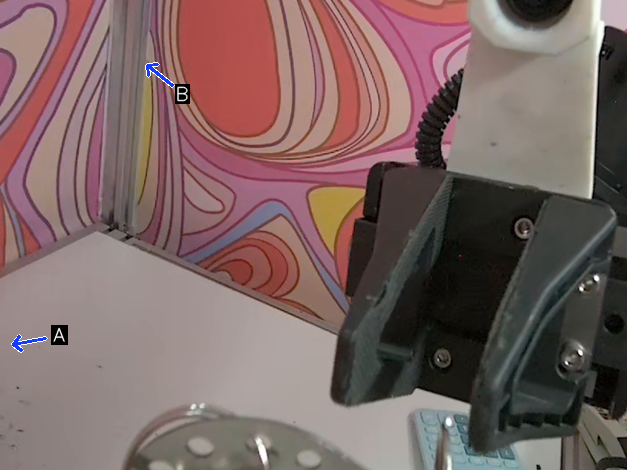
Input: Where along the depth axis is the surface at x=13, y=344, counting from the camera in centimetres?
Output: 69.1 cm
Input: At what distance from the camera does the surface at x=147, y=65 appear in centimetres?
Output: 87.3 cm
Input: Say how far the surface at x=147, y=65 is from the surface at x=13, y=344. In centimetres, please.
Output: 39.0 cm
